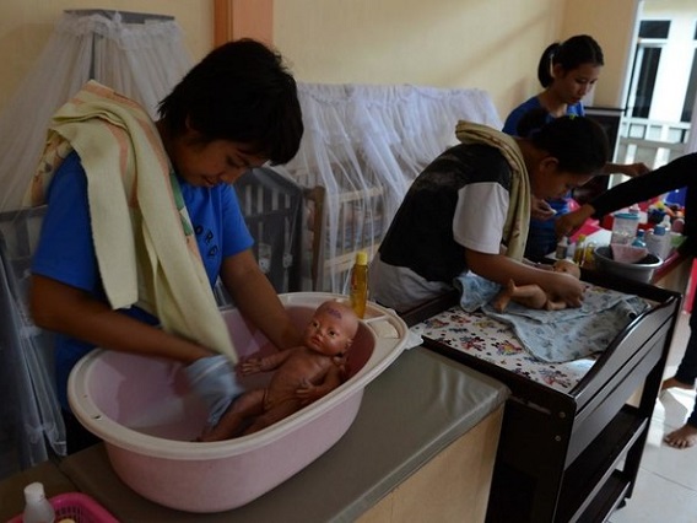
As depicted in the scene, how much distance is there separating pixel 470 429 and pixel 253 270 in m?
0.56

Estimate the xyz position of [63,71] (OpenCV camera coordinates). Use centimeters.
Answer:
(-107, -71, 209)

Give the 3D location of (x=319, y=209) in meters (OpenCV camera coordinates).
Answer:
(-0.14, -0.26, 2.79)

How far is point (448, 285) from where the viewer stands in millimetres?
1584

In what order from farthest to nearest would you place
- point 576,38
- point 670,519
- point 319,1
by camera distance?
point 319,1
point 576,38
point 670,519

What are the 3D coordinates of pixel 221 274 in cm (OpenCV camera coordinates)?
(-28, 3, 124)

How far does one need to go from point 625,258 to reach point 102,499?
69.0 inches

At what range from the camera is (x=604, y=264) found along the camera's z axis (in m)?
1.82

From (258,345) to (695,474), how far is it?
6.71 ft

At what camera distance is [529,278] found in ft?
4.96

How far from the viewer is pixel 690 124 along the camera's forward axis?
4.95 metres

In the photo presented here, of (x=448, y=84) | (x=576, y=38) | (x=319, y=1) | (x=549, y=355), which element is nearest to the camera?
(x=549, y=355)

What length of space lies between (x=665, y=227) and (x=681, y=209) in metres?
0.73

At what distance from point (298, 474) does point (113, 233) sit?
46cm

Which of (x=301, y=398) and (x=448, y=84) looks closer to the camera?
(x=301, y=398)

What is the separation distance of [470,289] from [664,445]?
61.6 inches

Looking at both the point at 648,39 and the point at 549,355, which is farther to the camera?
the point at 648,39

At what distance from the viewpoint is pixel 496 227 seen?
1451 mm

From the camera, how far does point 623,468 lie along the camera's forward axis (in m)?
2.03

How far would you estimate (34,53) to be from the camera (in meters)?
2.20

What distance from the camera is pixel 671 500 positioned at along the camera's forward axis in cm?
214

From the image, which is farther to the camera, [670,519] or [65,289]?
[670,519]

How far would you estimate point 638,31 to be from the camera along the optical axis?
5122 millimetres
